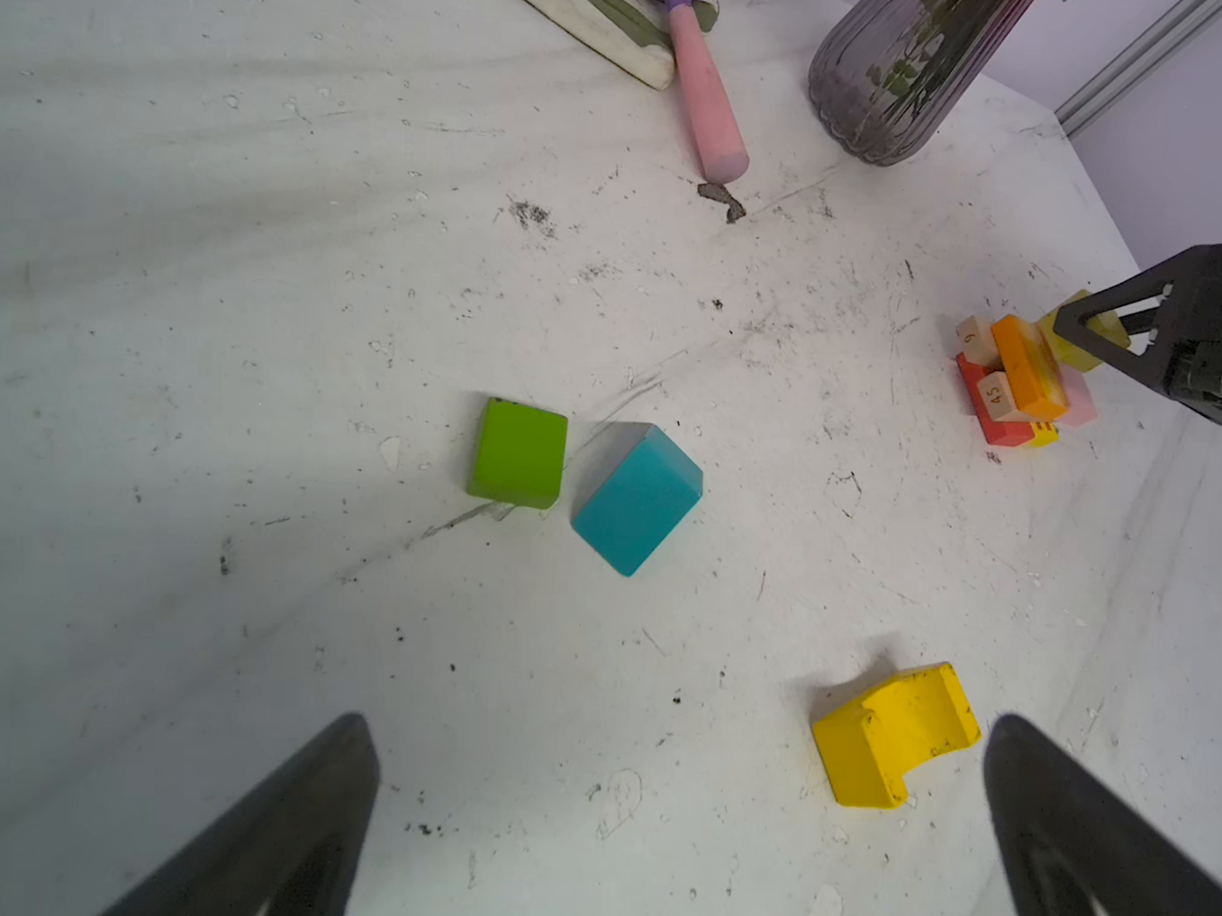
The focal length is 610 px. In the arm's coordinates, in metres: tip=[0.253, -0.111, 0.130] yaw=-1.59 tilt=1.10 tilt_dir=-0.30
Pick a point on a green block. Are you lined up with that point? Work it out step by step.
Green block: at (519, 460)
Going straight down, the gripper lands at: (498, 788)
Error right in the picture: about -0.011 m, ignoring height (the point only appears right of the landing spot because of the viewpoint)
Error up in the picture: about 0.090 m
Picture right, in the arm's axes = (cos(yaw), sin(yaw)) = (cos(-1.59), sin(-1.59)) = (-0.019, -1.000)
Picture up, in the arm's axes = (-sin(yaw), cos(yaw)) = (1.000, -0.019)
Move = error right * picture right + error up * picture up = -0.011 * (-0.019, -1.000) + 0.090 * (1.000, -0.019) = (0.090, 0.009) m
Goal = tip + move = (0.253, -0.111) + (0.090, 0.009) = (0.343, -0.102) m
Distance to move = sqrt(0.090^2 + 0.009^2) = 0.090 m
Lined up (within 0.02 m)? 0.090 >= 0.02, so no
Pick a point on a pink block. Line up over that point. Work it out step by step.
Pink block: at (1083, 411)
Going straight down, the gripper lands at: (498, 788)
Error right in the picture: about 0.313 m
Error up in the picture: about 0.183 m
Picture right, in the arm's axes = (cos(yaw), sin(yaw)) = (cos(-1.59), sin(-1.59)) = (-0.019, -1.000)
Picture up, in the arm's axes = (-sin(yaw), cos(yaw)) = (1.000, -0.019)
Move = error right * picture right + error up * picture up = 0.313 * (-0.019, -1.000) + 0.183 * (1.000, -0.019) = (0.177, -0.316) m
Goal = tip + move = (0.253, -0.111) + (0.177, -0.316) = (0.430, -0.427) m
Distance to move = sqrt(0.177^2 + (-0.316)^2) = 0.362 m
Lined up already (within 0.02 m)? 0.362 >= 0.02, so no
